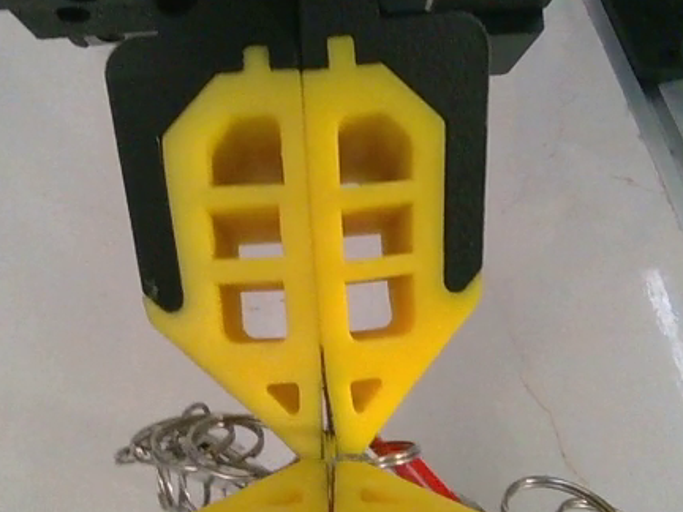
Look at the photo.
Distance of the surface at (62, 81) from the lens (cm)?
Its depth is about 45.0cm.

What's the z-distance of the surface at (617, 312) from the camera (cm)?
I'd say 27.8cm.

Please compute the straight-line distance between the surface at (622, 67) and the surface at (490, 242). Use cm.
Roughly 13.1cm in a straight line.

